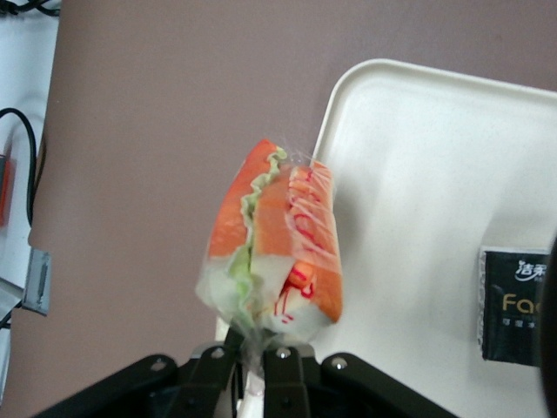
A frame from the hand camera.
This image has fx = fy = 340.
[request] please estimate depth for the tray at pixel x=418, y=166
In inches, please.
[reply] I'd say 9.6 inches.
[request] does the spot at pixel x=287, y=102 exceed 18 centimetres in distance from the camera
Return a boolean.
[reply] True
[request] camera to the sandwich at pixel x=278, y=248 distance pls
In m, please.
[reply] It's about 0.128 metres away.
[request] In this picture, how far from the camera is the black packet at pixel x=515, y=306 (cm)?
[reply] Somewhere near 20.4 centimetres.
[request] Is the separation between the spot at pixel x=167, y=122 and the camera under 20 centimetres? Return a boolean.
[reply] False
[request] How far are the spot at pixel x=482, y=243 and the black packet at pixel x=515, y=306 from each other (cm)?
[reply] roughly 4.7 centimetres
